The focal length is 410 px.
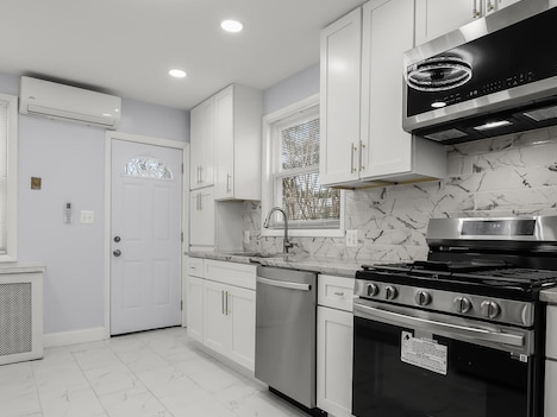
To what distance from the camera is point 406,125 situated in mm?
2114

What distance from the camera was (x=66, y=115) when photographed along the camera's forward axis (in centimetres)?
405

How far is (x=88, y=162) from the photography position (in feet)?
14.2

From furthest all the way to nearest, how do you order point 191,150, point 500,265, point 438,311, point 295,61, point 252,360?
point 191,150
point 295,61
point 252,360
point 500,265
point 438,311

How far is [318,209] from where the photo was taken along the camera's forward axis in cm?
349

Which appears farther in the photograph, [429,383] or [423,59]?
[423,59]

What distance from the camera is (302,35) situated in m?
3.02

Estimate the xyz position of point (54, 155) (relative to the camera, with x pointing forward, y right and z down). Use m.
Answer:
(4.15, -2.14, -0.50)

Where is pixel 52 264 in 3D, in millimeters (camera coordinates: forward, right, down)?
(4091, -2165, 552)

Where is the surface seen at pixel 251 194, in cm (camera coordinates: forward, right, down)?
(403, -25, -13)

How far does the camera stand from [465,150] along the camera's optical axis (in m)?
2.29

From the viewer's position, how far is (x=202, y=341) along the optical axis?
359 cm

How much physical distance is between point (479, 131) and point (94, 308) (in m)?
3.93

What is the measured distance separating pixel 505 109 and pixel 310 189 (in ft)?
6.52

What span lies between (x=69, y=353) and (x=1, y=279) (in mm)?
864

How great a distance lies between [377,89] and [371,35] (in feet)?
1.12

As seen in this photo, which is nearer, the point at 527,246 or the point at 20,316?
the point at 527,246

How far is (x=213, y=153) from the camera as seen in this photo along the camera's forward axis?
4.30 meters

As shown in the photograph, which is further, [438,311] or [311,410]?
[311,410]

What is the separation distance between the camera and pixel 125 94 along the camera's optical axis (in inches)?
176

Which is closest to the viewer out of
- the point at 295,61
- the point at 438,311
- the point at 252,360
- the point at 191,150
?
the point at 438,311

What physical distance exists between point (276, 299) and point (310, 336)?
0.37 meters

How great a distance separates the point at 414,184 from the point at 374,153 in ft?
1.29
